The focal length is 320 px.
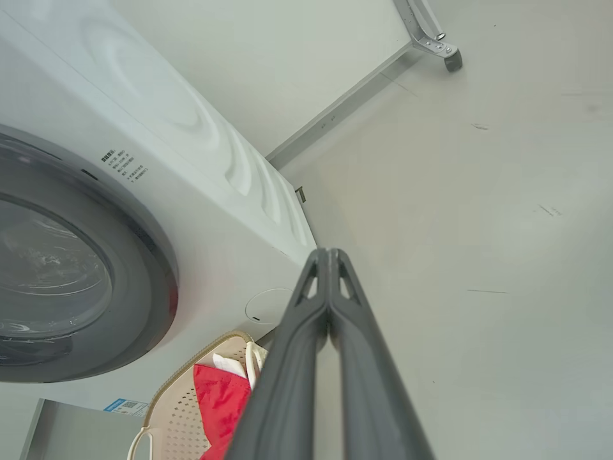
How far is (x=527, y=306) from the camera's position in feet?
1.351

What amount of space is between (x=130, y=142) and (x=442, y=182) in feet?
1.794

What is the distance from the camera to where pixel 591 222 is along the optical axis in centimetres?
42.1

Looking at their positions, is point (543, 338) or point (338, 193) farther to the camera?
point (338, 193)

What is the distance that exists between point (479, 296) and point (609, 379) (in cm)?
16.9

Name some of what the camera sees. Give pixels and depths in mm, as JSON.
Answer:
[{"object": "door", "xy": [152, 256], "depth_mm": 421}, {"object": "basket", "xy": [175, 408], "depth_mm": 585}]

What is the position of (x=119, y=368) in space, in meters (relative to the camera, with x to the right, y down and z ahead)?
(-0.328, 0.242, 0.548)

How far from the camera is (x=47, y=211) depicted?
0.386 m

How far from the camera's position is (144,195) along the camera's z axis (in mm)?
402

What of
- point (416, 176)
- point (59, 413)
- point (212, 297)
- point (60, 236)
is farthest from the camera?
point (59, 413)

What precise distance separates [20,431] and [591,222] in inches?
59.05

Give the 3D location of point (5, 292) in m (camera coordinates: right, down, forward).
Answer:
(-0.483, 0.101, 0.495)

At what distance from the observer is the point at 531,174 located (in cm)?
51.7

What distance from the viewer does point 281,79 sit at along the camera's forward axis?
0.879 meters

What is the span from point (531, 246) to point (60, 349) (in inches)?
30.05

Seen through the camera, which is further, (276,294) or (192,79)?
(192,79)

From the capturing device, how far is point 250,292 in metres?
0.556

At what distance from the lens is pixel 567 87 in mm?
564
